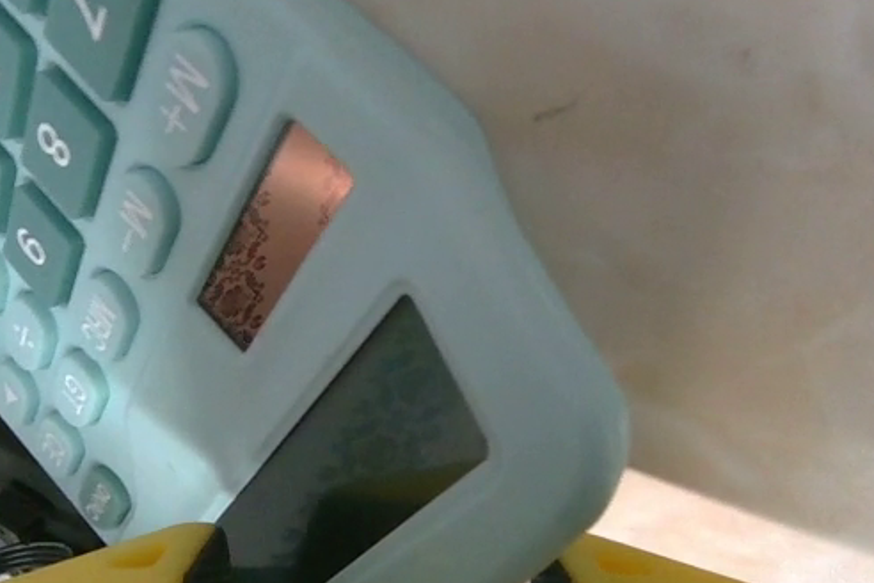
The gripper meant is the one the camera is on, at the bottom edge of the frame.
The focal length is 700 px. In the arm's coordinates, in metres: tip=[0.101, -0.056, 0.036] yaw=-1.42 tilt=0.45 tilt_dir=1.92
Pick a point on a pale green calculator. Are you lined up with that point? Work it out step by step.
Pale green calculator: at (173, 230)
Going straight down, the gripper lands at: (459, 423)
Offset right in the picture: about -0.035 m
Offset up in the picture: about 0.038 m
Picture right, in the arm's axes = (cos(yaw), sin(yaw)) = (cos(-1.42), sin(-1.42)) = (0.150, -0.989)
Picture up, in the arm's axes = (-sin(yaw), cos(yaw)) = (0.989, 0.150)
Move = offset right * picture right + offset up * picture up = -0.035 * (0.150, -0.989) + 0.038 * (0.989, 0.150) = (0.032, 0.040) m
Target = tip + move = (0.101, -0.056) + (0.032, 0.040) = (0.133, -0.016) m
Length of the move = sqrt(0.032^2 + 0.040^2) = 0.051 m
Lined up (within 0.02 m)? 0.051 >= 0.02, so no
